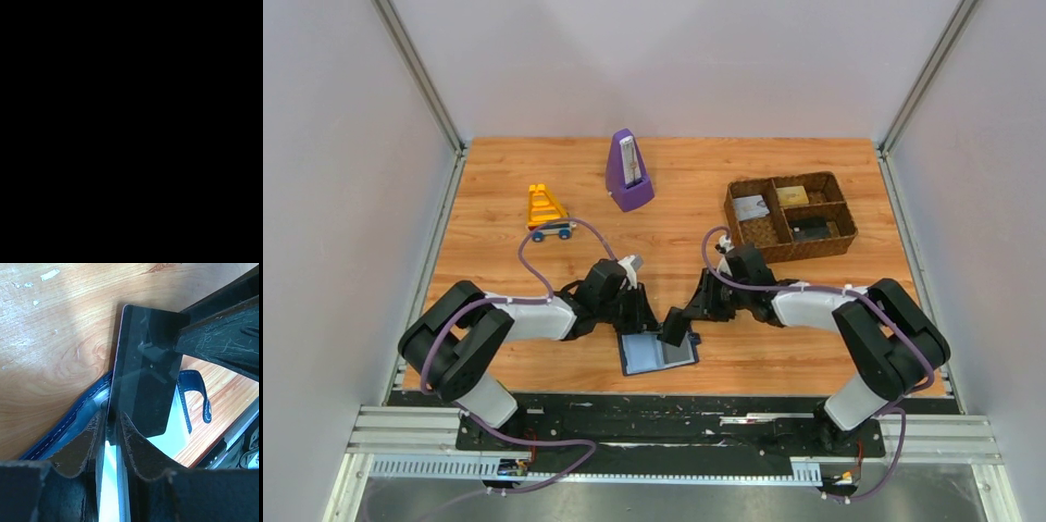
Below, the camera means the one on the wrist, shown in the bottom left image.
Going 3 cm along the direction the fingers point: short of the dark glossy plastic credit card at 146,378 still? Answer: No
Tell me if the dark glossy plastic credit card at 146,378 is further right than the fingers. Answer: Yes
